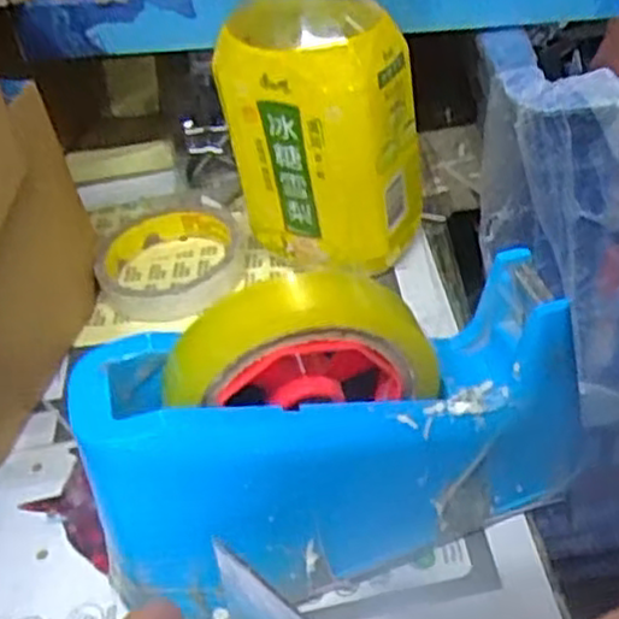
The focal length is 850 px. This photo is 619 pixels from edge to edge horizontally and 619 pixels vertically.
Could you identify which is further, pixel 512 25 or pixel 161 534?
pixel 512 25

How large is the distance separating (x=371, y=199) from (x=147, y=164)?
0.719 ft

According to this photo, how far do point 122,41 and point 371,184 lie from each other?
0.573 ft

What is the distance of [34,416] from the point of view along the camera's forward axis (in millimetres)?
465

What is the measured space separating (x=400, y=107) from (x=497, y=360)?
17.3cm

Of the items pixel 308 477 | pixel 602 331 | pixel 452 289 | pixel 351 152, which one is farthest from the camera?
pixel 602 331

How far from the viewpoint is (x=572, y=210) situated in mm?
491

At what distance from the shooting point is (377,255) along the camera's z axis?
19.69 inches

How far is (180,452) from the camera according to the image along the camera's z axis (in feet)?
0.99

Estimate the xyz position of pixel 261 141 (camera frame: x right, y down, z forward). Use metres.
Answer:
(-0.025, -0.091, 0.472)

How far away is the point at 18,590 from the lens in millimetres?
385

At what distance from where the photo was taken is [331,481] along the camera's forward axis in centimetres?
32.2

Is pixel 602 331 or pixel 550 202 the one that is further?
pixel 602 331

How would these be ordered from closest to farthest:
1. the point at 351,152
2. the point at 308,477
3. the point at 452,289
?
the point at 308,477 < the point at 351,152 < the point at 452,289

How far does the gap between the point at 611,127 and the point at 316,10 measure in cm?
17.5

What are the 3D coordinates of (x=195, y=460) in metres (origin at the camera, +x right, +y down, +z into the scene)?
(-0.039, 0.053, 0.304)

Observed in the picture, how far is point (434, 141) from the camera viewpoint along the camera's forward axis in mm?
624

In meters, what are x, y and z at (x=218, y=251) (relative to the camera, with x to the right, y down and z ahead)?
(-0.057, -0.037, 0.561)

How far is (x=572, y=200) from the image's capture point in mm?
487

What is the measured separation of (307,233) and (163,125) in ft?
0.67

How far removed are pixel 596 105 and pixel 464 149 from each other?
179 millimetres

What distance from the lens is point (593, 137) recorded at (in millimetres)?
456

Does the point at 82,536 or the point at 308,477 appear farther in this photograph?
the point at 82,536
